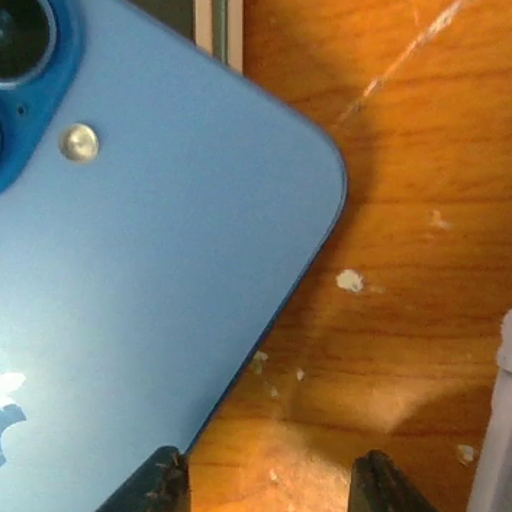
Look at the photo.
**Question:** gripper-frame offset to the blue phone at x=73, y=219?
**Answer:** 31 mm left, 41 mm up, 12 mm forward.

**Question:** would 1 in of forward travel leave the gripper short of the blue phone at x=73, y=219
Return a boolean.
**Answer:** False

